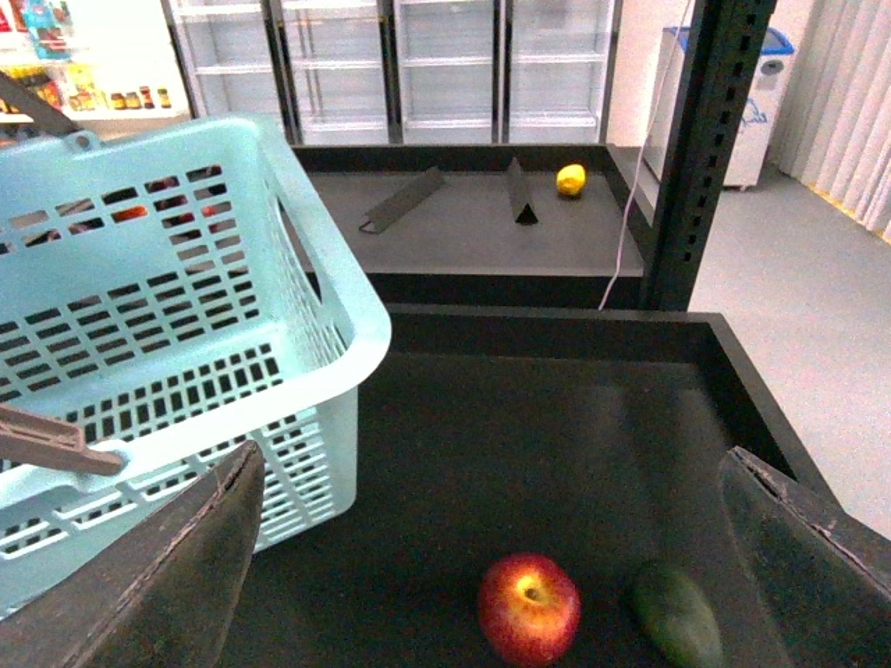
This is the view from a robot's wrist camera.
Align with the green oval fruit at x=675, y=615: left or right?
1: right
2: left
1
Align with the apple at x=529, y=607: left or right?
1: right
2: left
1
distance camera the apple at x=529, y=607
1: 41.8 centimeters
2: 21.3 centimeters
1
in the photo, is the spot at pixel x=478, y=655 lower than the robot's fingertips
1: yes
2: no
1
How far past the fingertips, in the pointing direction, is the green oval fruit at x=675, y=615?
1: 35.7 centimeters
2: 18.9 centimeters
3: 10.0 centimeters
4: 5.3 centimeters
2
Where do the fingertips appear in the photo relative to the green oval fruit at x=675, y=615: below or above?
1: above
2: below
1
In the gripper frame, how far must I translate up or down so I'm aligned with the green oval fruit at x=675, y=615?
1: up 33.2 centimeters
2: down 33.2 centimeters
2
